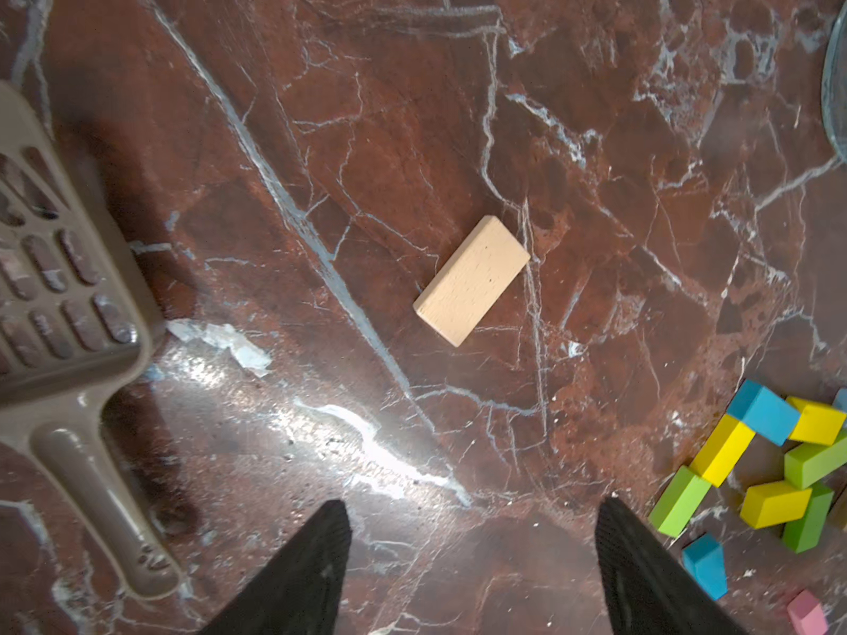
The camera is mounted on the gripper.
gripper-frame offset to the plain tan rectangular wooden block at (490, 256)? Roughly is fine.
right: 1 cm, up: 3 cm, forward: 11 cm
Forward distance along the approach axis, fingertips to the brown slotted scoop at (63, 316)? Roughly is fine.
approximately 7 cm
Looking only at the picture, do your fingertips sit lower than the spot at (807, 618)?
no
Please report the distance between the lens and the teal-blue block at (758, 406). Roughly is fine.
approximately 27 cm
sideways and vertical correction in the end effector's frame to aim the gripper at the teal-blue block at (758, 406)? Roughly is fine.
right: 22 cm, down: 9 cm
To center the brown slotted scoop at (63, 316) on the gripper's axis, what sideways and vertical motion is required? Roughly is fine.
left: 17 cm, up: 2 cm
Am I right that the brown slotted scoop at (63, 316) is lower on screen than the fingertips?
no
